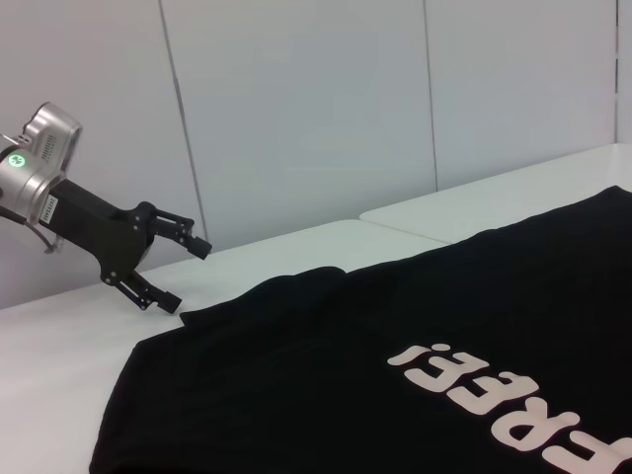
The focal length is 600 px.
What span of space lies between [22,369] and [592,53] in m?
1.013

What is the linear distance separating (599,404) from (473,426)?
7.8 centimetres

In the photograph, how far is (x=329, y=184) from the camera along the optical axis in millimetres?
911

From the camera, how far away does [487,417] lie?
360 mm

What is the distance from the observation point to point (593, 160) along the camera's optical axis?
40.67 inches

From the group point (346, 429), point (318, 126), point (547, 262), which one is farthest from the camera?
point (318, 126)

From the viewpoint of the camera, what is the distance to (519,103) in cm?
102.5

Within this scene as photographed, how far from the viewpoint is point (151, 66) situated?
77.7cm

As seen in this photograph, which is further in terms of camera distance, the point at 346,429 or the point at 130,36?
the point at 130,36

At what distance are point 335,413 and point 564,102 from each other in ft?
2.857

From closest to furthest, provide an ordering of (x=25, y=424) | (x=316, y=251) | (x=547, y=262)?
(x=25, y=424) → (x=547, y=262) → (x=316, y=251)

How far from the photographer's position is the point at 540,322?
47.4cm

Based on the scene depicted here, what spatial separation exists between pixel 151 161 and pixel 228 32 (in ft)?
0.661

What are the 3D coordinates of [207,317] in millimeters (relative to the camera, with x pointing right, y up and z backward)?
(-105, -73, -553)

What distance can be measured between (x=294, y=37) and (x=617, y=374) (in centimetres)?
63.0

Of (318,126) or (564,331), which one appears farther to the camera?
(318,126)

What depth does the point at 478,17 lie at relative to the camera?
0.956 m

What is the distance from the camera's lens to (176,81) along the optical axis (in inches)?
31.20

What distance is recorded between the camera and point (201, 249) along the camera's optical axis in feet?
1.986

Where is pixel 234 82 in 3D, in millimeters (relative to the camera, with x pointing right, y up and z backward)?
(-120, 214, -823)

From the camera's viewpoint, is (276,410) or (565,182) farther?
(565,182)

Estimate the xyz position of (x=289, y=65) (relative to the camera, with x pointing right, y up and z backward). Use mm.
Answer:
(-45, 245, -849)

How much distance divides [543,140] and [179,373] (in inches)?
32.62
